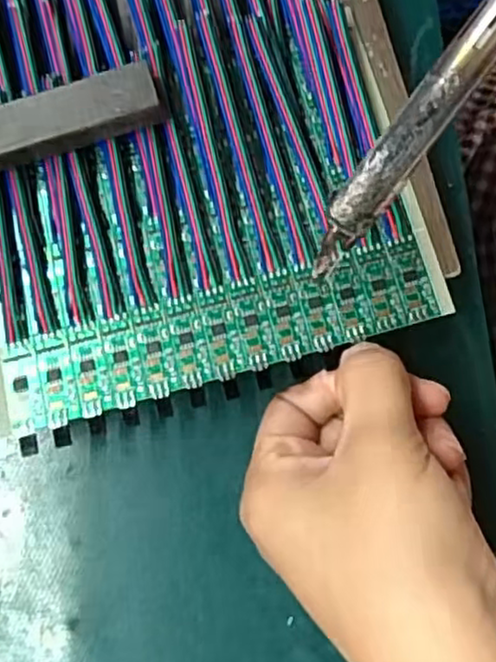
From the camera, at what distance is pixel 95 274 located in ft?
0.824

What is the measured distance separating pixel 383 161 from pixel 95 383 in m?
0.127

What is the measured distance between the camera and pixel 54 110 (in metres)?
0.237

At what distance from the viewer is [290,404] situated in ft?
0.801

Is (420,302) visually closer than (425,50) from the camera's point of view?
Yes

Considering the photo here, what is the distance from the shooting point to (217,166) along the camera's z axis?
0.254m

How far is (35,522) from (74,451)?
0.095 feet

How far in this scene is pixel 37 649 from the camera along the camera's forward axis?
0.268 metres

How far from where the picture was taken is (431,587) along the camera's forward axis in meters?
0.178

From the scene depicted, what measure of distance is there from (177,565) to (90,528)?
3.6 centimetres

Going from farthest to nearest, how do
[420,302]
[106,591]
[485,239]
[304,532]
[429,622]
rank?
[485,239] → [106,591] → [420,302] → [304,532] → [429,622]

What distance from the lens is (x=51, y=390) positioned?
0.246m

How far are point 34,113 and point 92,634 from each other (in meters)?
0.190

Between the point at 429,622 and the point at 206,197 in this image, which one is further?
the point at 206,197

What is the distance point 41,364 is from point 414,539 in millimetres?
140

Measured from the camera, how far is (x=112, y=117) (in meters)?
0.237

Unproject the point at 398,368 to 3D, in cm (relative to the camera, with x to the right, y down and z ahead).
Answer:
(4.8, 1.1, 21.5)

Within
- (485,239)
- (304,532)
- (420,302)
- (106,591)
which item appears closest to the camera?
(304,532)

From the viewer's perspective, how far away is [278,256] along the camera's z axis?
0.248m

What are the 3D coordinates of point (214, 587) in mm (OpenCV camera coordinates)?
(-12, 92, 265)

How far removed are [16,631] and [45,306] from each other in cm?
12.0

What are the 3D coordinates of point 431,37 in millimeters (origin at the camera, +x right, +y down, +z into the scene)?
(85, -136, 293)
